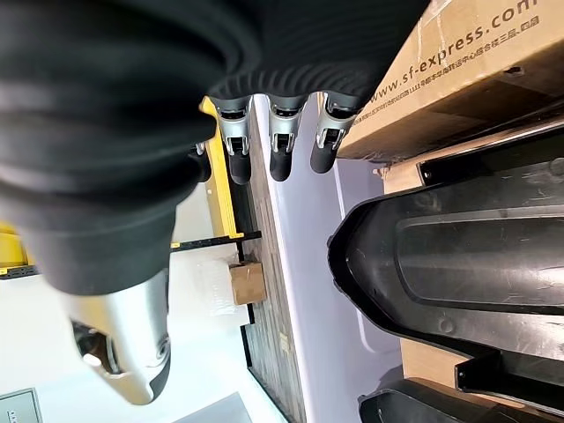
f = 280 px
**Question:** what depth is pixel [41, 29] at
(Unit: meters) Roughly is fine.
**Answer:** Depth: 0.04 m.

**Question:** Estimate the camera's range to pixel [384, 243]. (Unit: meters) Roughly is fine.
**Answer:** Maybe 0.29 m.

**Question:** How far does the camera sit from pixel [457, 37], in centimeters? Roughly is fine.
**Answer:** 19 cm from the camera.

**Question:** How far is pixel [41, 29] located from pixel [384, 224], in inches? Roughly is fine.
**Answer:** Around 12 in.

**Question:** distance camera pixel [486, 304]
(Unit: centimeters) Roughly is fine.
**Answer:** It's about 22 cm away.

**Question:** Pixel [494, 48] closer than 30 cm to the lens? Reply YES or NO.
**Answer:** YES

